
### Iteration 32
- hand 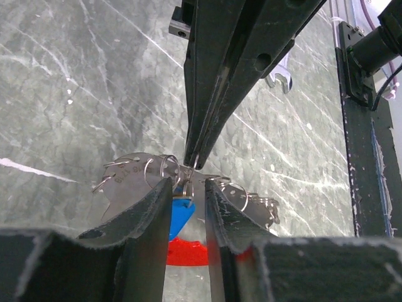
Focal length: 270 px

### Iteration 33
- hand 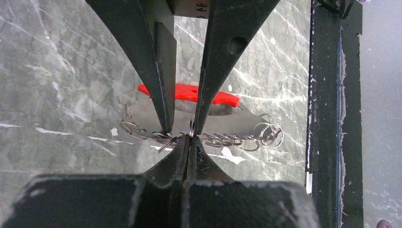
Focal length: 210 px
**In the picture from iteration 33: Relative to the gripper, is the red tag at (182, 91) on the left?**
Yes

